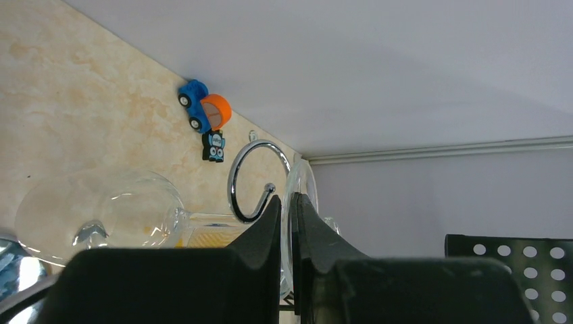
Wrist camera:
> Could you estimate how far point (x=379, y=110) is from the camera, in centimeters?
70 centimeters
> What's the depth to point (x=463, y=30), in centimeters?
42 centimeters
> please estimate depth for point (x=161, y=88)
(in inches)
20 inches
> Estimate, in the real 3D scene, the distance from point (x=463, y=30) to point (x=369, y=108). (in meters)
0.28 meters
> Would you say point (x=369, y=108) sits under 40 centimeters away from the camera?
No
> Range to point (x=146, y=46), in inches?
18 inches
